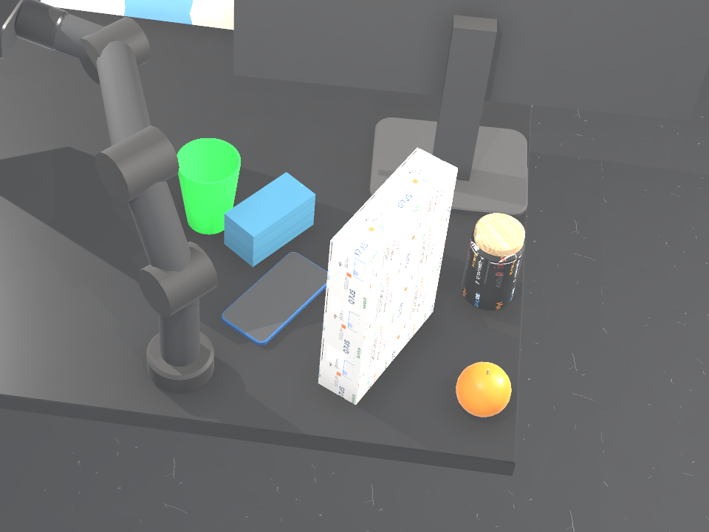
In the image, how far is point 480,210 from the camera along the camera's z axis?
6.609 feet

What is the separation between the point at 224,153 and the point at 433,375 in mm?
405

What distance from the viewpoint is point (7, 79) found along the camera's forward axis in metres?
2.13

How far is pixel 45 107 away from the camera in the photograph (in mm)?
2100

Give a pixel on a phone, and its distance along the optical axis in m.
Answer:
(275,298), 1.888 m

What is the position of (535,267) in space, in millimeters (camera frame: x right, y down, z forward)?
(351, 2, 2849)

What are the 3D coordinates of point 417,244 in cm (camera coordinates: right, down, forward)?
(7.3, -2.5, 170.4)

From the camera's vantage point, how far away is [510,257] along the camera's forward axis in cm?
183.3

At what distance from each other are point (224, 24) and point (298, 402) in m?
0.70

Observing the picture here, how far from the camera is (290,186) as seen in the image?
1.95m

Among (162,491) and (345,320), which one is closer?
(345,320)

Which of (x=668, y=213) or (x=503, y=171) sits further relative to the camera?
(x=668, y=213)

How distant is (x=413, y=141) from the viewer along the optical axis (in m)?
2.09

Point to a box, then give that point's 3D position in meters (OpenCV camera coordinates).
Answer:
[385,274], at (0.035, 0.010, 1.652)

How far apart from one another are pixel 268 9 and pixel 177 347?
0.46 metres

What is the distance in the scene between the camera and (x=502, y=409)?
178.4cm

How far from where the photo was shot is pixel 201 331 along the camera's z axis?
1.86m

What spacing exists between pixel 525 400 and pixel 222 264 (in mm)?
890

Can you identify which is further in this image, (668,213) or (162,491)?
(668,213)
